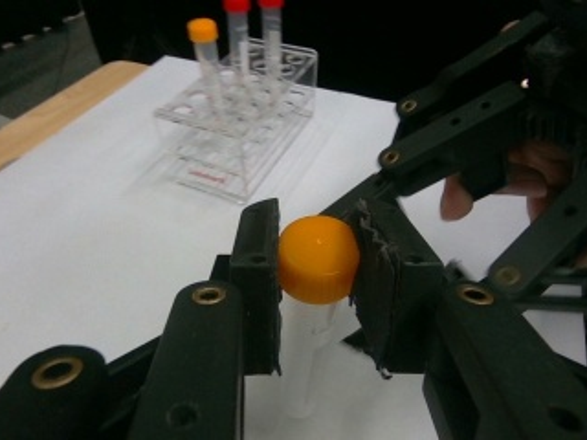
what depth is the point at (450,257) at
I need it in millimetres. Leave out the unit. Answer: 306
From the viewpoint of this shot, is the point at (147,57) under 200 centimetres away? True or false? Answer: true
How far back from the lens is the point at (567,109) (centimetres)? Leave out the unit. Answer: 12.5
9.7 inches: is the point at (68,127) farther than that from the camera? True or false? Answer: true
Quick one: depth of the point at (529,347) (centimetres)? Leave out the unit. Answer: 5.7
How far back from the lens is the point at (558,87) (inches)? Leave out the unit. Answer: 4.9
